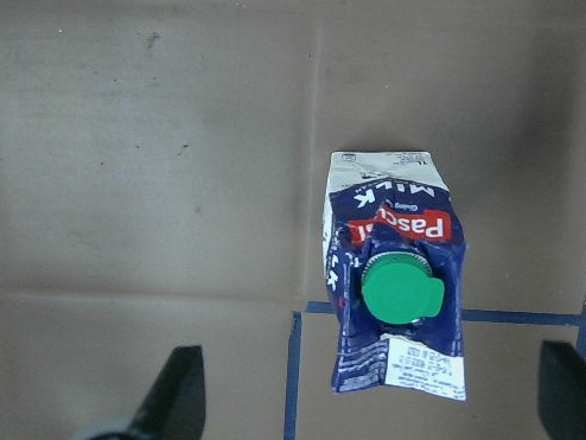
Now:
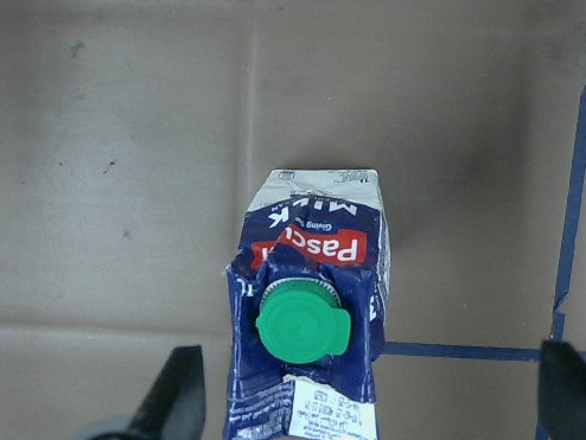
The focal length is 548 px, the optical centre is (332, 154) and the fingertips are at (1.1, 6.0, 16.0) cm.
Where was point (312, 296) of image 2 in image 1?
[411, 268]
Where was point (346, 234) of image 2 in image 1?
[432, 214]
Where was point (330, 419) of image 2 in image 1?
[422, 370]
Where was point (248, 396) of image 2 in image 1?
[354, 352]
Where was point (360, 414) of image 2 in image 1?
[449, 366]
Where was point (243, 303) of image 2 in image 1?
[351, 273]
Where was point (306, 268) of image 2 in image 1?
[404, 244]
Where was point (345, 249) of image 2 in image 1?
[432, 227]
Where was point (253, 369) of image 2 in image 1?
[357, 329]
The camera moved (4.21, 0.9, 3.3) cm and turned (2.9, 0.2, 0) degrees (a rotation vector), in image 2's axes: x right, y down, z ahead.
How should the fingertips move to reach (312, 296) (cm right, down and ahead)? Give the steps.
Same point in image 1: (411, 268)
Lens distortion: small
Without the rotation = (411, 268) rotated by (-2.9, -0.2, 0) degrees = (410, 297)
Disparity in x = 410 - 312 = 98 px
Pixels from centre = 410 - 332 = 78 px
Depth = (focal length * move right - pixels from centre * move ahead) / disparity = (548 * 4.21 - 78 * 3.3) / 98 = (2307.08 - 257.4) / 98 = 2049.68 / 98 = 20.9 cm
Right of the camera = (x - centre x) * depth / focal length = (312 - 332) * 20.9 / 548 = -0.8 cm
Down from the camera = (y - centre y) * depth / focal length = (296 - 154) * 20.9 / 548 = 5.4 cm
Offset = (right, down, depth) - fingertips = (-0.8, 5.4, 20.9) - (1.1, 6.0, 16.0) = (-1.9, -0.6, 4.9) cm
Is that point where the fingertips would close? no
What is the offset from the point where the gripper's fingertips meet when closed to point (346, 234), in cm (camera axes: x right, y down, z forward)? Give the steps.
Same point in image 1: (432, 214)
Lens distortion: small
Without the rotation = (432, 214) rotated by (-2.9, -0.2, 0) degrees = (431, 242)
Disparity in x = 431 - 346 = 85 px
Pixels from centre = 431 - 332 = 99 px
Depth = (focal length * move right - pixels from centre * move ahead) / disparity = (548 * 4.21 - 99 * 3.3) / 85 = (2307.08 - 326.7) / 85 = 1980.38 / 85 = 23.3 cm
Right of the camera = (x - centre x) * depth / focal length = (346 - 332) * 23.3 / 548 = 0.6 cm
Down from the camera = (y - centre y) * depth / focal length = (234 - 154) * 23.3 / 548 = 3.4 cm
Offset = (right, down, depth) - fingertips = (0.6, 3.4, 23.3) - (1.1, 6.0, 16.0) = (-0.5, -2.6, 7.3) cm
Is that point where the fingertips would close? no
